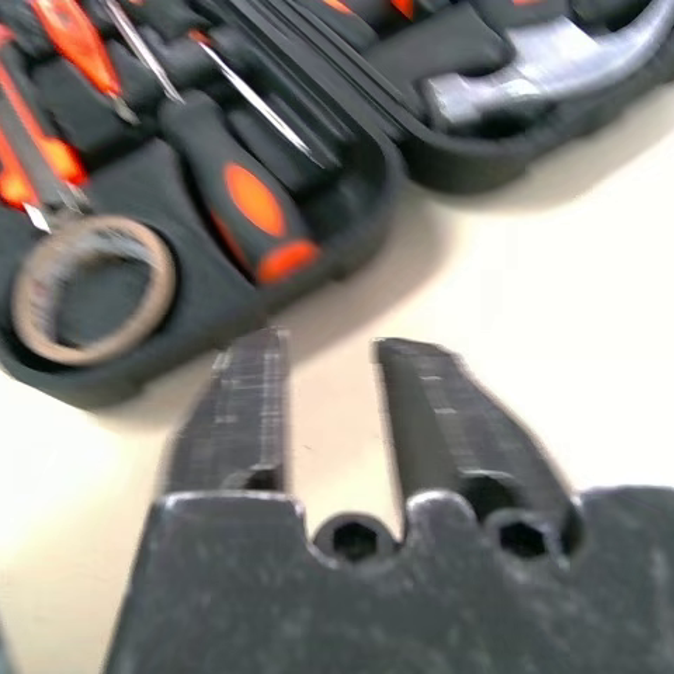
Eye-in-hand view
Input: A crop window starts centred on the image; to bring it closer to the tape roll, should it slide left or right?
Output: left
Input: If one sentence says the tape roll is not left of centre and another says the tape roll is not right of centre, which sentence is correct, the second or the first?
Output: the second
